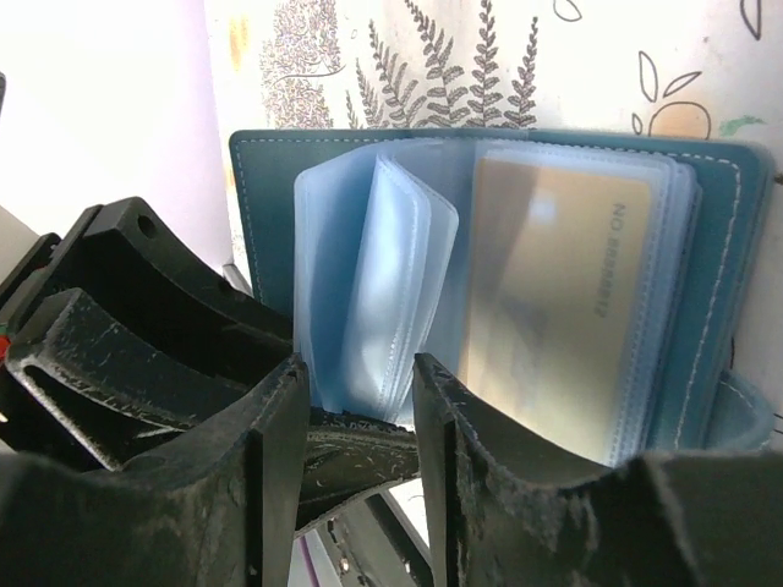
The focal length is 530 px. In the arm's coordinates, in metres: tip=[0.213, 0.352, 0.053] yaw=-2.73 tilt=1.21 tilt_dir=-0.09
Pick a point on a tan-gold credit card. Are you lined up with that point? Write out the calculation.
Tan-gold credit card: at (562, 219)
Where the gripper would land if lowered vertically: (360, 364)
Error right in the picture ≈ 0.025 m
Error up in the picture ≈ 0.043 m
Picture right, in the arm's axes = (cos(yaw), sin(yaw)) = (cos(-2.73), sin(-2.73)) = (-0.916, -0.400)
Picture up, in the arm's axes = (-sin(yaw), cos(yaw)) = (0.400, -0.916)
Move = error right · picture right + error up · picture up = 0.025 · (-0.916, -0.400) + 0.043 · (0.400, -0.916) = (-0.006, -0.049) m
Target = tip + move = (0.213, 0.352) + (-0.006, -0.049) = (0.207, 0.303) m
Length of the move = √((-0.006)² + (-0.049)²) = 0.049 m
Lined up (within 0.02 m)? 0.049 ≥ 0.02, so no
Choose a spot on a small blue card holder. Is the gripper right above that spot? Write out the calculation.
Small blue card holder: at (713, 412)
Where the gripper would land if lowered vertically: (360, 364)
Error right in the picture ≈ 0.067 m
Error up in the picture ≈ 0.013 m (as if seen from straight overhead; perspective puts the point's pixel below the landing spot)
Picture right, in the arm's axes = (cos(yaw), sin(yaw)) = (cos(-2.73), sin(-2.73)) = (-0.916, -0.400)
Picture up, in the arm's axes = (-sin(yaw), cos(yaw)) = (0.400, -0.916)
Move = error right · picture right + error up · picture up = 0.067 · (-0.916, -0.400) + 0.013 · (0.400, -0.916) = (-0.056, -0.039) m
Target = tip + move = (0.213, 0.352) + (-0.056, -0.039) = (0.157, 0.313) m
Length of the move = √((-0.056)² + (-0.039)²) = 0.068 m
Lined up (within 0.02 m)? 0.068 ≥ 0.02, so no
